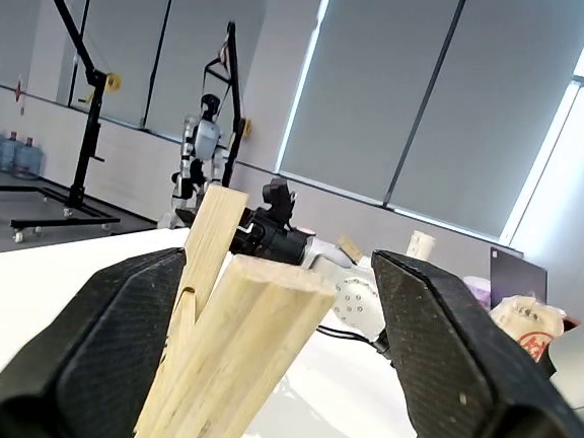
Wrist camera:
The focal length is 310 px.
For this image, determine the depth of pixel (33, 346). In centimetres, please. Approx. 4.9 cm.
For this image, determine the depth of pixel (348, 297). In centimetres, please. Approx. 31.4 cm.
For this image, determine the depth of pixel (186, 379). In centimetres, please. Approx. 14.1 cm.
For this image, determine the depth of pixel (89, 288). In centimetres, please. Approx. 6.3 cm.
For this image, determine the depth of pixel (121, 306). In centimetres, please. Approx. 6.1 cm.
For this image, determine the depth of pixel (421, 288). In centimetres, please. Approx. 7.0 cm.
